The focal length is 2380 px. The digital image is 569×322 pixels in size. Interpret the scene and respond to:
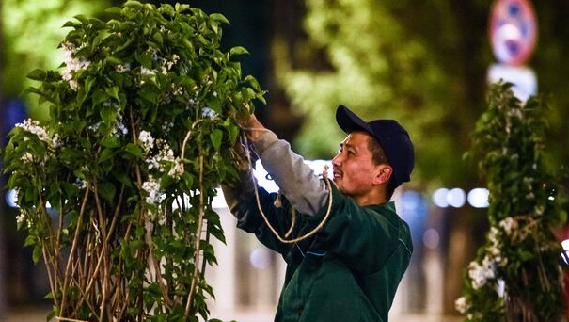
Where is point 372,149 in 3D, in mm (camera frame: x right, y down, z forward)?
(317, -42, 8532)

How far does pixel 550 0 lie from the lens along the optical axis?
34.3 metres

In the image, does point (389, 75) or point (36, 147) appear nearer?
point (36, 147)

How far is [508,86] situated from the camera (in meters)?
12.4

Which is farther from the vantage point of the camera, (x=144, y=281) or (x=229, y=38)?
(x=229, y=38)

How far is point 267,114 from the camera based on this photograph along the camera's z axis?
56342mm

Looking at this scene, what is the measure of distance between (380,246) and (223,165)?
0.62 meters

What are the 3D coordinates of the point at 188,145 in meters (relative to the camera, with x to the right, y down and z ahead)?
(-0.32, -0.05, 7.84)

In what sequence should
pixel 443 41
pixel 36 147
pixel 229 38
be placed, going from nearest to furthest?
pixel 36 147 → pixel 443 41 → pixel 229 38

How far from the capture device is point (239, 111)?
789 centimetres

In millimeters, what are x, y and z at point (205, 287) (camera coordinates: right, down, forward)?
(-260, 416, 7824)

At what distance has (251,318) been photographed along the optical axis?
37.7m

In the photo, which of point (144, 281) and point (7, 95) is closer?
point (144, 281)

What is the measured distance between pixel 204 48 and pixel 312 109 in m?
28.9

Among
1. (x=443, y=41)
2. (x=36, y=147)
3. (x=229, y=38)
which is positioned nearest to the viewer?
(x=36, y=147)

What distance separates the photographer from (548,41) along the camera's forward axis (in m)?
34.1

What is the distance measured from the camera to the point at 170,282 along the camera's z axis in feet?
25.5

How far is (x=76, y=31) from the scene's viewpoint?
26.1 feet

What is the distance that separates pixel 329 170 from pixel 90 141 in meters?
1.17

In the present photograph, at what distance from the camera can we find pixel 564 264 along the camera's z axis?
11705mm

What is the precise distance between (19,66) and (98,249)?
3168 centimetres

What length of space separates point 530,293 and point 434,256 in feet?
93.3

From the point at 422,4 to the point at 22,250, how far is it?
46.9ft
